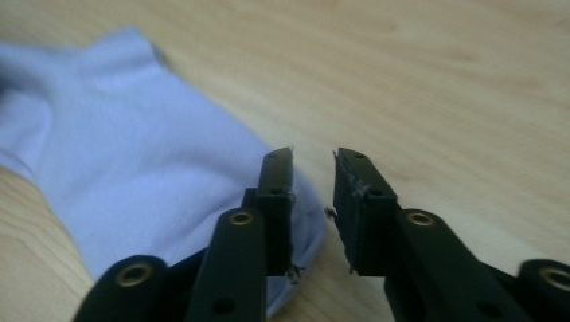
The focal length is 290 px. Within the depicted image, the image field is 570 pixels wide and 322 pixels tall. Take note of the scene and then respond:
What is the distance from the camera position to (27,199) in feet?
0.420

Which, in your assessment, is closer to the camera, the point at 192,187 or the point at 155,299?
the point at 155,299

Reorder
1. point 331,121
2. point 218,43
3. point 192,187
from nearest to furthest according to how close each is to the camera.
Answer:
point 192,187 < point 331,121 < point 218,43

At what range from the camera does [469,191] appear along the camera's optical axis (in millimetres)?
134

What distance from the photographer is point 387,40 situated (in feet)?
0.589

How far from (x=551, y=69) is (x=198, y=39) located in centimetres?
21.0

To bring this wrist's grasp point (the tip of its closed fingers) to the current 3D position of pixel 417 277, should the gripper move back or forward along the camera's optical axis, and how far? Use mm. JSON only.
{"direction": "back", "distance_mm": 57}

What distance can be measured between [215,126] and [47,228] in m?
0.085

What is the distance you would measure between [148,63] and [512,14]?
228 millimetres

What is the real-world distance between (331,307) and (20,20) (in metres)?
0.255

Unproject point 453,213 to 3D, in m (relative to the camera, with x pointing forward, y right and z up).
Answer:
(0.129, 0.075, -0.024)

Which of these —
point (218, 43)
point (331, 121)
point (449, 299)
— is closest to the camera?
point (449, 299)

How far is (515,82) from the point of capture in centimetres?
16.4

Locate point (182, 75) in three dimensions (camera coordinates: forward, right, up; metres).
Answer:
(0.168, -0.059, 0.049)

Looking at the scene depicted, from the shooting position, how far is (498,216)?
0.129m

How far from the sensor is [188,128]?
125 millimetres

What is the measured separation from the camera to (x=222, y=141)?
0.120m

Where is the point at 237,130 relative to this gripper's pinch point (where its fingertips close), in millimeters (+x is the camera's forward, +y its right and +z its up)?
(14, -29, 19)

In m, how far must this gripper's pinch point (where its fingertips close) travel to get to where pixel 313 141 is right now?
0.039

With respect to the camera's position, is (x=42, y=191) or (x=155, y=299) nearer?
(x=155, y=299)

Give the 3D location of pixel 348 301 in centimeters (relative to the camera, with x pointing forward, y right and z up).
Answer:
(11.3, 2.5, -5.5)

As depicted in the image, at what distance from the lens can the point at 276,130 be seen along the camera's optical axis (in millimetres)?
150

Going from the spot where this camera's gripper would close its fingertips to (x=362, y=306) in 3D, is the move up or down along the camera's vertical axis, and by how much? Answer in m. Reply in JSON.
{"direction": "down", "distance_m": 0.050}

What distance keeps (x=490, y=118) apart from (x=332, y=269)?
0.116 metres

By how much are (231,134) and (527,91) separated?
164 millimetres

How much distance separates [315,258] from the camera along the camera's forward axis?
0.115 metres

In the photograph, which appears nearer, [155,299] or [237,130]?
[155,299]
